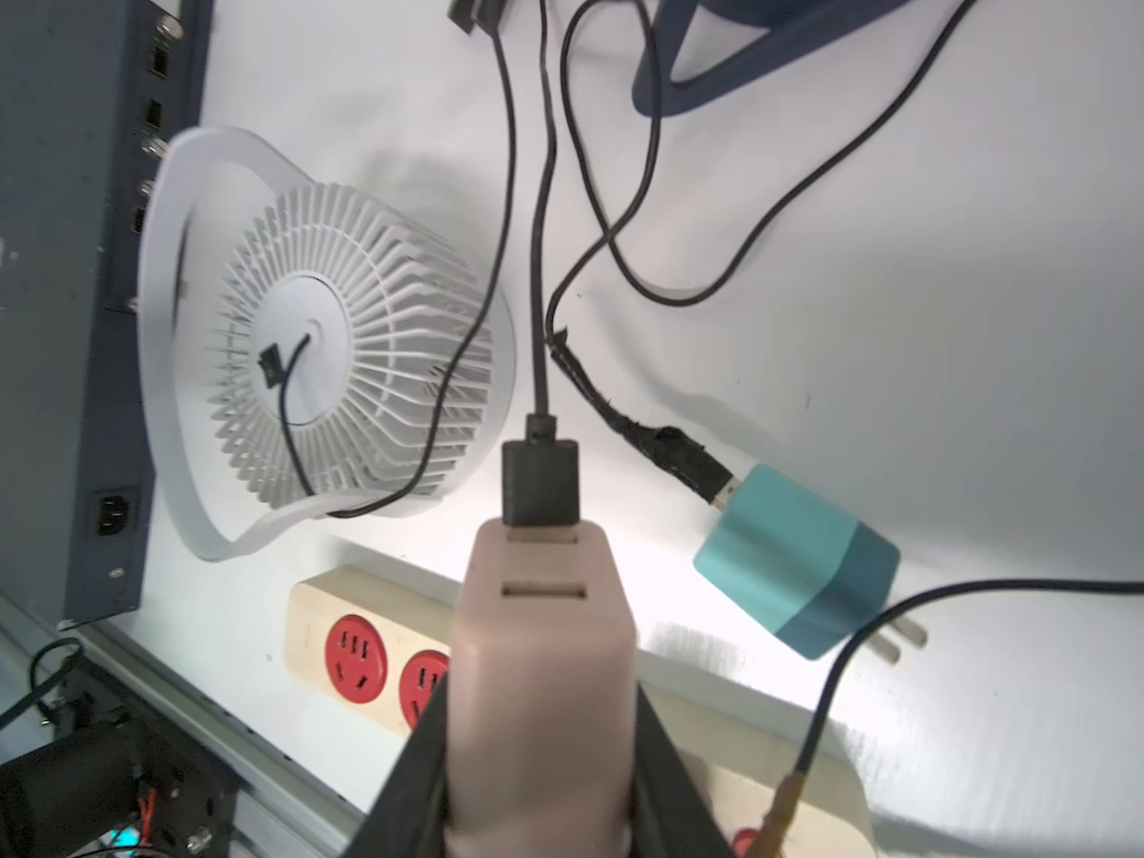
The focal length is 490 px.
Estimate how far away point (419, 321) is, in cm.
17.3
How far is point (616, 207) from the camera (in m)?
0.20
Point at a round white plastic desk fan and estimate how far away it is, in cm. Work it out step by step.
Pixel: (345, 275)
Opposite edges: (195, 553), (340, 186)
Apparent size = sqrt((340 - 195)^2 + (553 - 186)^2) = 395 px
True size: about 14.3 cm
Distance from the camera = focal length * true size / apparent size = 490 * 14.3 / 395 = 17.7 cm
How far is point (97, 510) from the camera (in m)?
0.32
